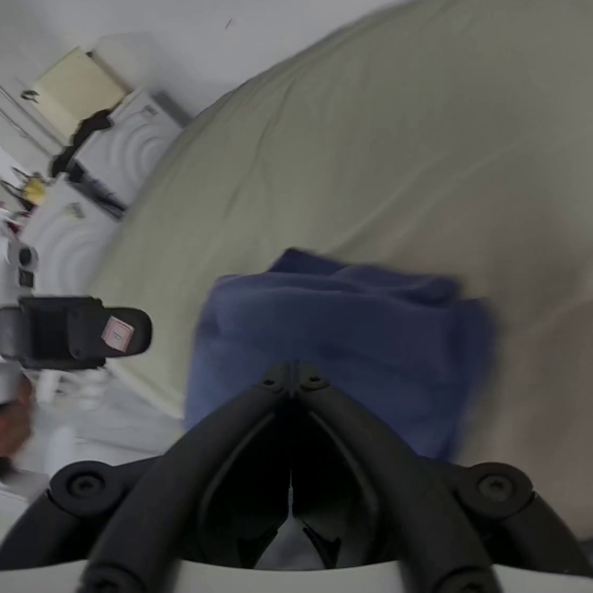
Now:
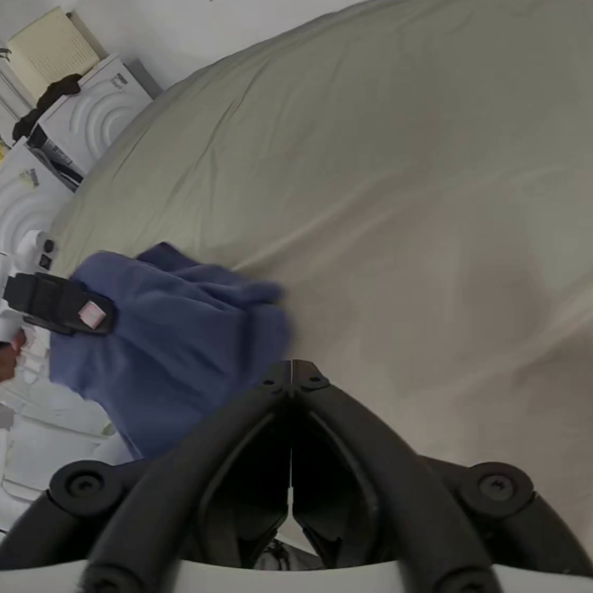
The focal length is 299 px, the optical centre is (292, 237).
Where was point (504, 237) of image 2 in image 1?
[544, 202]
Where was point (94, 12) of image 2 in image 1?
[114, 49]
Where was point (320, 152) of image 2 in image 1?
[368, 153]
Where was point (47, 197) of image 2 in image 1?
[93, 229]
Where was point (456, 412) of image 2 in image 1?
[527, 355]
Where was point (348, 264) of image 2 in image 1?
[413, 244]
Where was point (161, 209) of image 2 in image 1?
[218, 223]
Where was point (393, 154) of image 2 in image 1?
[435, 145]
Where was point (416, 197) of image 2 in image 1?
[463, 179]
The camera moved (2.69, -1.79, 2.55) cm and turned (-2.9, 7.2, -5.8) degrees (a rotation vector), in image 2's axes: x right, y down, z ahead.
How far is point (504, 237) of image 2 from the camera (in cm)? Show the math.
Match in image 1: (544, 202)
Lens distortion: too large to triangulate
Depth by eye ≈ 16.7 cm
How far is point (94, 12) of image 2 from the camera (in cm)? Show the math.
Match in image 1: (114, 49)
Lens distortion: too large to triangulate
Depth by eye ≈ 106.0 cm
